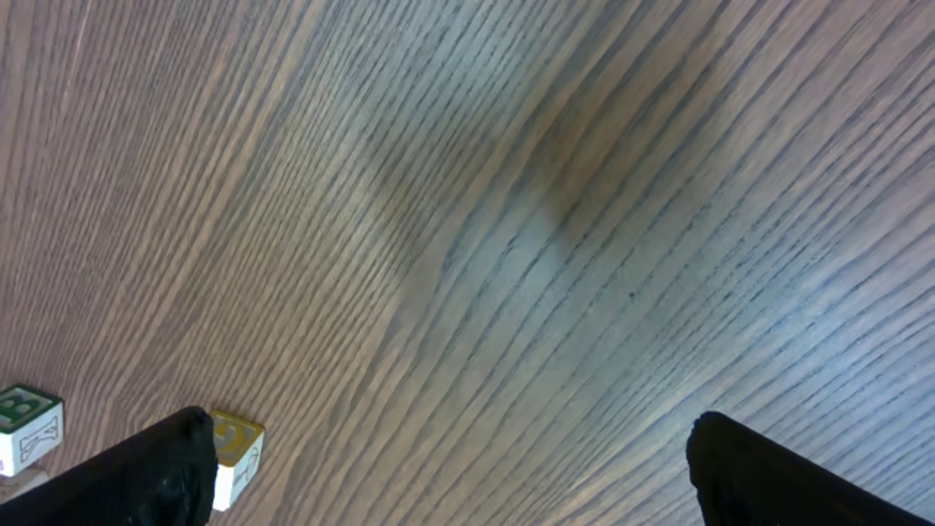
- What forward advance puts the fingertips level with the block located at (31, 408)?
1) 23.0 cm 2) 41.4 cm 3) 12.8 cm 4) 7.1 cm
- 3
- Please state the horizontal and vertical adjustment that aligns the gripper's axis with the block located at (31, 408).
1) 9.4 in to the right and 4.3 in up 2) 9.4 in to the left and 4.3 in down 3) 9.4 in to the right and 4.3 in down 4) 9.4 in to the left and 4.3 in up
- 2
